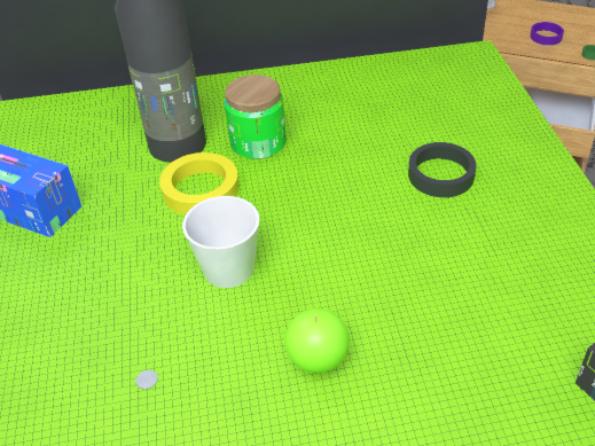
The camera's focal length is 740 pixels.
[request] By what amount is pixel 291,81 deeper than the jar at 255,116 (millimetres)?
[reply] Around 204 mm deeper.
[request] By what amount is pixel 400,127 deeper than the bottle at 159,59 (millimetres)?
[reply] Around 156 mm deeper.
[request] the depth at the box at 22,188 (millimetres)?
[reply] Around 962 mm.
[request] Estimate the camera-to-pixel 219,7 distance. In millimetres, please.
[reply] Estimated at 1255 mm.
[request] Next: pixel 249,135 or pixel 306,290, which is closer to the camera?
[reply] Pixel 306,290 is the nearer one.
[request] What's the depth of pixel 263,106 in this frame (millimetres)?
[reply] Its depth is about 1036 mm.
